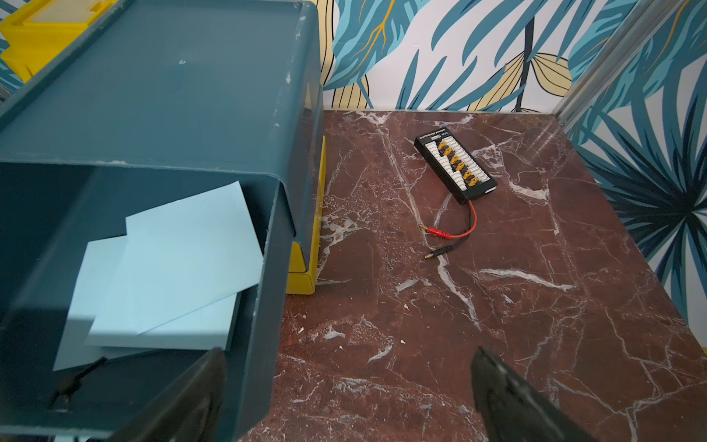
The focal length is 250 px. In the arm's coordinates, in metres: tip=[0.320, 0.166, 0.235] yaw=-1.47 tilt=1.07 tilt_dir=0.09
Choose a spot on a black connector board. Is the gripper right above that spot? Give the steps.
Black connector board: at (457, 169)
Spot straight below the gripper: (344, 386)
Error right in the image ≈ 0.190 m
Error up in the image ≈ 0.291 m
Image right, in the arm's axes = (cos(yaw), sin(yaw)) = (cos(-1.47), sin(-1.47)) = (0.101, -0.995)
Image up, in the arm's axes = (-sin(yaw), cos(yaw)) = (0.995, 0.101)
Move = error right · image right + error up · image up = 0.190 · (0.101, -0.995) + 0.291 · (0.995, 0.101) = (0.309, -0.160) m
Goal = tip + move = (0.320, 0.166) + (0.309, -0.160) = (0.629, 0.006) m
Length of the move = √(0.309² + (-0.160)²) = 0.348 m
Lined up (within 0.02 m)? 0.348 ≥ 0.02, so no
